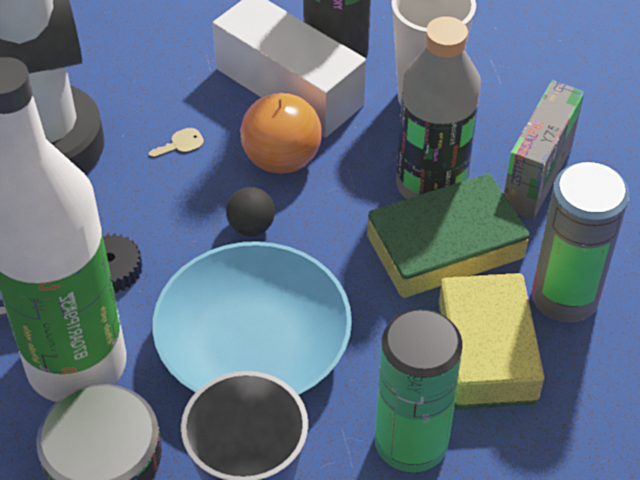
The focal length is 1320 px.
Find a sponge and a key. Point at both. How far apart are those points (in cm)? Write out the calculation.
Sponge: at (446, 234), depth ≈ 104.2 cm
Key: at (181, 143), depth ≈ 113.9 cm
Gap in the image plane ≈ 23.3 cm
Depth gap = 113.9 - 104.2 = 9.7 cm
Straight-line distance = sqrt(gap in the image plane^2 + depth gap^2) = sqrt(23.3^2 + 9.7^2) = 25.2 cm
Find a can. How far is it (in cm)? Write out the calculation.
Location: (579, 241)
Opposite edges: (543, 234), (613, 251)
Size in the image = sqrt((613 - 543)^2 + (251 - 234)^2) = 72 px
Actual size ≈ 5.2 cm
Depth = focal length * actual size / size in the image = 1320 * 5.2 / 72 = 95.3 cm
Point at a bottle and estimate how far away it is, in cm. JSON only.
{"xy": [52, 255], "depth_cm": 84.5}
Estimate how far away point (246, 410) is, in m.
0.918
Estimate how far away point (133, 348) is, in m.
1.011
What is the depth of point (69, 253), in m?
0.852
